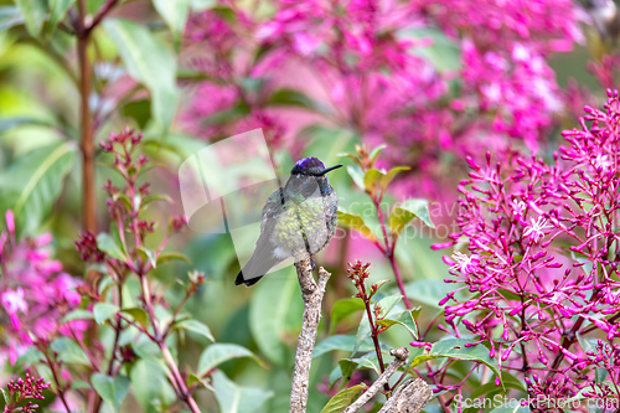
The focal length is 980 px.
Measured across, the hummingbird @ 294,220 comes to 44 millimetres.
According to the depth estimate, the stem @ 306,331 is 591 millimetres from the camera.
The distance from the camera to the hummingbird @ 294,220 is 579 millimetres.
